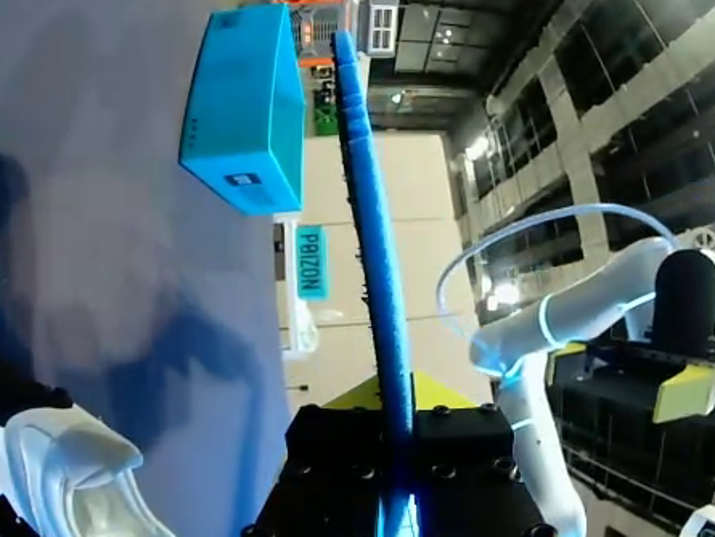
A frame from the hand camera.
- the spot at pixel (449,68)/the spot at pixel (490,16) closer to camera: The spot at pixel (490,16).
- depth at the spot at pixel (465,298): 2.4m.
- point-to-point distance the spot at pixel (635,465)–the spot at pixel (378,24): 6.6m.
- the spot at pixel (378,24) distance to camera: 2.6m.
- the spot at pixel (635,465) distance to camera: 3.1m.
